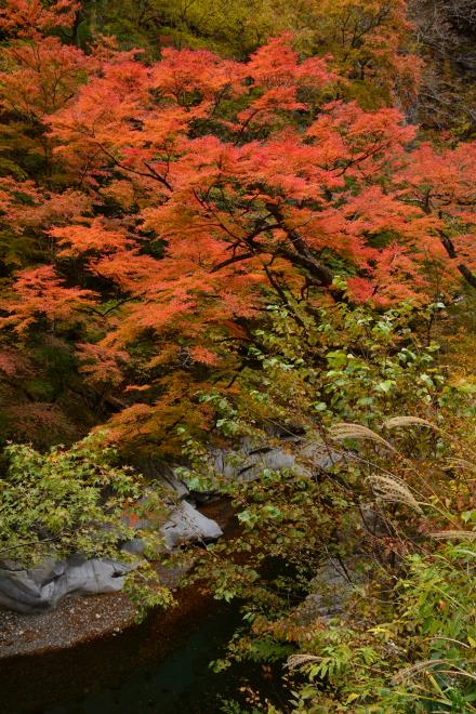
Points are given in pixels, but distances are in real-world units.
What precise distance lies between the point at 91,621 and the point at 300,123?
1858 cm

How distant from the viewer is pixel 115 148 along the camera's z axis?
10867mm

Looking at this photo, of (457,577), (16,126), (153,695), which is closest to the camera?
(457,577)

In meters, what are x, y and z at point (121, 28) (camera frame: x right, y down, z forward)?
(-4.34, -12.25, 18.75)

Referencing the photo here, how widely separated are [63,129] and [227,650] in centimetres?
998

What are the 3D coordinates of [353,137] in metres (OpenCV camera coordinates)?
(2.81, -5.35, 12.27)

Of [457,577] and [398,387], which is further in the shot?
[398,387]

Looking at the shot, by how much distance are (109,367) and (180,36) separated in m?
15.4

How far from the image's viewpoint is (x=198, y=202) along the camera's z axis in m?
8.75

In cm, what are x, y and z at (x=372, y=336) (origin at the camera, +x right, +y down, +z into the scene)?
(118, -18, 441)

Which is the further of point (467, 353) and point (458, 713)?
point (467, 353)

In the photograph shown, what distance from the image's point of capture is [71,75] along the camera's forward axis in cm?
1243

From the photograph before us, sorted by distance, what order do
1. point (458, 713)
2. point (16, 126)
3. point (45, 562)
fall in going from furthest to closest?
point (16, 126)
point (45, 562)
point (458, 713)

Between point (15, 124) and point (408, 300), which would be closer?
point (408, 300)

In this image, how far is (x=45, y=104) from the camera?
1162 centimetres

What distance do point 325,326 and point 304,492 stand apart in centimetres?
134

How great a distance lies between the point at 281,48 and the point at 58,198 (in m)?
5.44

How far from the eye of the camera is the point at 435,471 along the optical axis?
4.00 metres

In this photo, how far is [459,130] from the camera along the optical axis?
917 inches

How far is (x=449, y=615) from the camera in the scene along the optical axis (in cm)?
200

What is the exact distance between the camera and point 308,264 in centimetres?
952

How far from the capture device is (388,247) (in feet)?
37.2

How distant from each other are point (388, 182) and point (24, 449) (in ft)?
46.7
